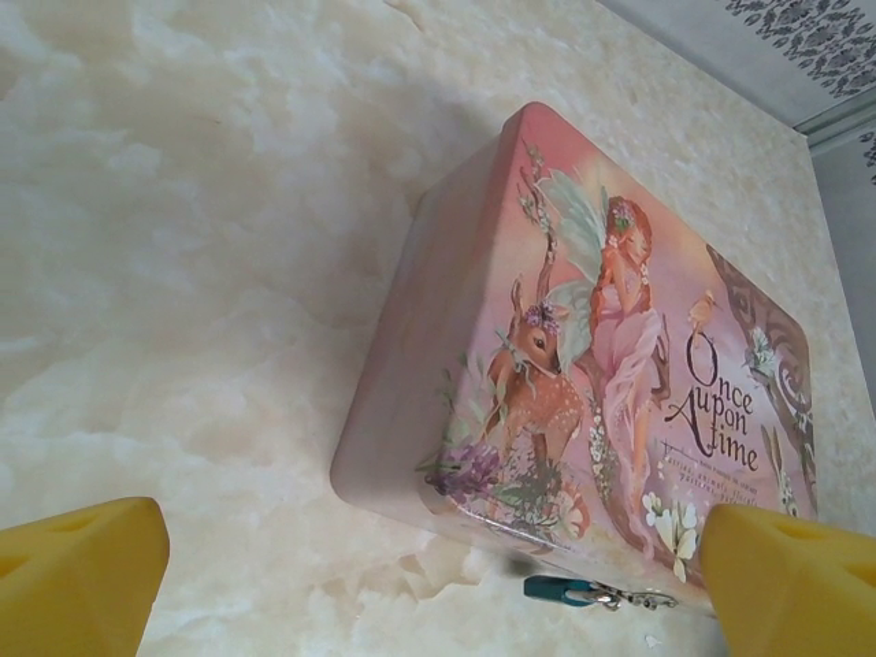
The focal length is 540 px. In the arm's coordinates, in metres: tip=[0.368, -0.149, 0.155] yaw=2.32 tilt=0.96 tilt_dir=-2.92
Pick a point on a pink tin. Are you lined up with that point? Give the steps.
Pink tin: pixel (582, 382)
Going straight down, the gripper lands at: (217, 520)
Gap right in the picture ≈ 0.106 m
Gap up in the picture ≈ 0.051 m
Picture right, in the arm's axes = (cos(yaw), sin(yaw)) = (cos(2.32), sin(2.32)) = (-0.681, 0.732)
Picture up, in the arm's axes = (-sin(yaw), cos(yaw)) = (-0.732, -0.681)
Move = gap right × picture right + gap up × picture up = 0.106 × (-0.681, 0.732) + 0.051 × (-0.732, -0.681) = (-0.110, 0.043) m
Goal = tip + move = (0.368, -0.149) + (-0.110, 0.043) = (0.258, -0.106) m
Distance to move = √((-0.110)² + 0.043²) = 0.118 m
Lined up (within 0.02 m)? 0.118 ≥ 0.02, so no
